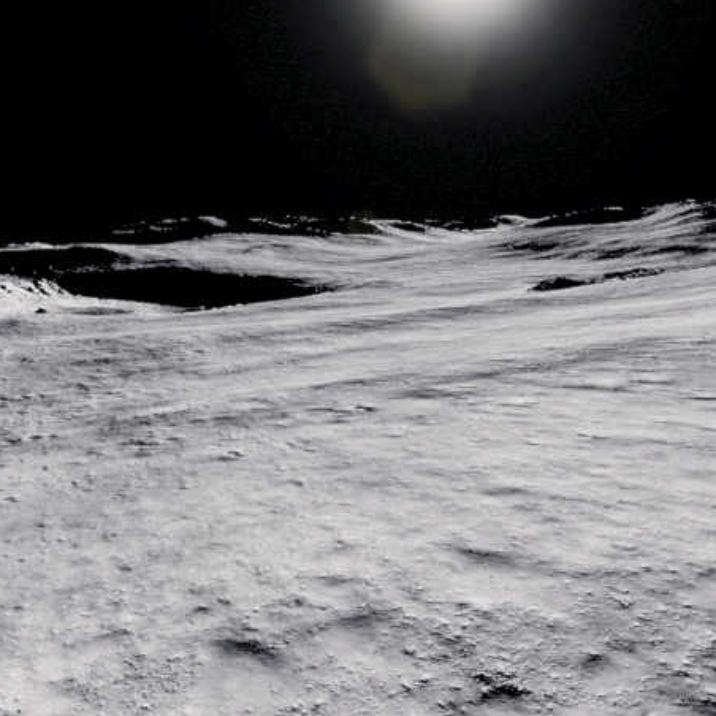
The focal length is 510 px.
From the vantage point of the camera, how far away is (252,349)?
1788 inches

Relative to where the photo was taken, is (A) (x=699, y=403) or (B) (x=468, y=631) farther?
(A) (x=699, y=403)

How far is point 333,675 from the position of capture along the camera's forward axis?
6.96 m

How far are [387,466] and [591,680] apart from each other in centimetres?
786

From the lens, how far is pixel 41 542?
12.3m

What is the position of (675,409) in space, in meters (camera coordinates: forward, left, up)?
(15.90, -9.48, -1.45)

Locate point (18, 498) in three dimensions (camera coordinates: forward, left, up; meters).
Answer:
(15.88, 10.56, -4.27)

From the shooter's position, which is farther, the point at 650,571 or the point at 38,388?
the point at 38,388

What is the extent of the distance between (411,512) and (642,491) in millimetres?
4719

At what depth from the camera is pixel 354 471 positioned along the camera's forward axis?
14067 mm

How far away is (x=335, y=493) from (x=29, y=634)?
6.44 metres

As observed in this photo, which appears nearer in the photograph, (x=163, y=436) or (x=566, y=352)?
(x=163, y=436)

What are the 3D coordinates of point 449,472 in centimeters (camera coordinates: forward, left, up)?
(1315, -223, -278)

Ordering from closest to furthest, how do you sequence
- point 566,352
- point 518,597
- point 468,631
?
point 468,631
point 518,597
point 566,352

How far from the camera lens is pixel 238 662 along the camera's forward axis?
7403 mm

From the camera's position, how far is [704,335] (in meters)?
26.5

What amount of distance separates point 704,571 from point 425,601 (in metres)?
4.22

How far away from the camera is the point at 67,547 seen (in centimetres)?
1182

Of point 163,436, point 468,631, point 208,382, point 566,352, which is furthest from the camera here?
point 208,382

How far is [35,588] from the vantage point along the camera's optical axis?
1017 centimetres

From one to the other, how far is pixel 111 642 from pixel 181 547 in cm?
288

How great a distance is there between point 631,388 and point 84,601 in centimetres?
1754

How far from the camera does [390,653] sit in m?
7.24
